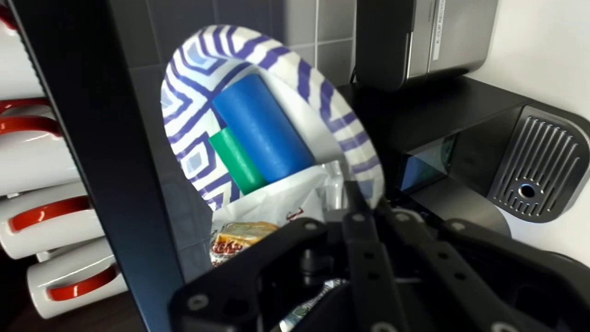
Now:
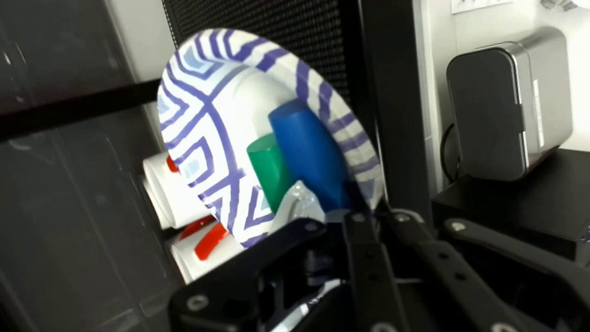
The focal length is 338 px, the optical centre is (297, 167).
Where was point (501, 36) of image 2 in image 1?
out of view
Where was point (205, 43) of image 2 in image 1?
moved
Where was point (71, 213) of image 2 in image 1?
out of view
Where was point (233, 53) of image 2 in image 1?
moved
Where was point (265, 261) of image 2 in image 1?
on the gripper
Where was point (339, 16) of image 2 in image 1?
out of view
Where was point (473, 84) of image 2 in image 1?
out of view
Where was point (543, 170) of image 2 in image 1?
[433, 91]
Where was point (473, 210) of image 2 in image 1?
hidden
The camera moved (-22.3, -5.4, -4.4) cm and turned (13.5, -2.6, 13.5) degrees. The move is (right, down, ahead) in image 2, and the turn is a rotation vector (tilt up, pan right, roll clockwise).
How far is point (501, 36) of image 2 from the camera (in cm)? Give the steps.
Match in image 1: out of view, so can't triangulate
Estimated depth ≈ 72.4 cm
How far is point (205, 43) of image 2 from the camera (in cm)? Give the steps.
Match in image 1: it moved, so can't triangulate
Estimated depth ≈ 14.5 cm
